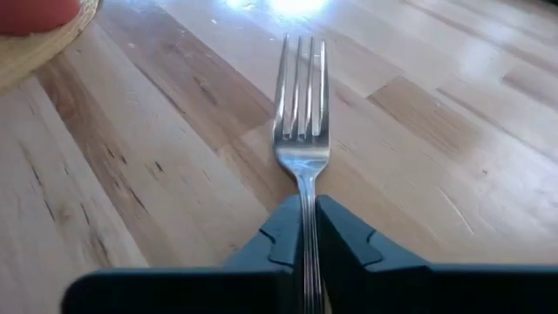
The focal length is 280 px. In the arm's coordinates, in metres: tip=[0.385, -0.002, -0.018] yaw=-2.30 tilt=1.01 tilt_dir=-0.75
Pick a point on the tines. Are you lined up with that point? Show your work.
Tines: pixel (302, 122)
Going straight down, the gripper lands at: (311, 206)
Offset right in the picture ≈ -0.003 m
Offset up in the picture ≈ 0.043 m
Picture right, in the arm's axes = (cos(yaw), sin(yaw)) = (cos(-2.30), sin(-2.30)) = (-0.666, -0.746)
Picture up, in the arm's axes = (-sin(yaw), cos(yaw)) = (0.746, -0.666)
Move = offset right × picture right + offset up × picture up = -0.003 × (-0.666, -0.746) + 0.043 × (0.746, -0.666) = (0.034, -0.026) m
New position = tip + move = (0.385, -0.002) + (0.034, -0.026) = (0.419, -0.028) m
Length of the move = √(0.034² + (-0.026)²) = 0.043 m
Lined up (within 0.02 m)? 0.043 ≥ 0.02, so no
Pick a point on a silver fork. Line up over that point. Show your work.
Silver fork: pixel (302, 155)
Going straight down, the gripper lands at: (311, 206)
Offset right in the picture ≈ -0.004 m
Offset up in the picture ≈ 0.022 m
Picture right, in the arm's axes = (cos(yaw), sin(yaw)) = (cos(-2.30), sin(-2.30)) = (-0.666, -0.746)
Picture up, in the arm's axes = (-sin(yaw), cos(yaw)) = (0.746, -0.666)
Move = offset right × picture right + offset up × picture up = -0.004 × (-0.666, -0.746) + 0.022 × (0.746, -0.666) = (0.019, -0.012) m
New position = tip + move = (0.385, -0.002) + (0.019, -0.012) = (0.404, -0.014) m
Length of the move = √(0.019² + (-0.012)²) = 0.022 m
Already lined up (within 0.02 m)? 0.022 ≥ 0.02, so no
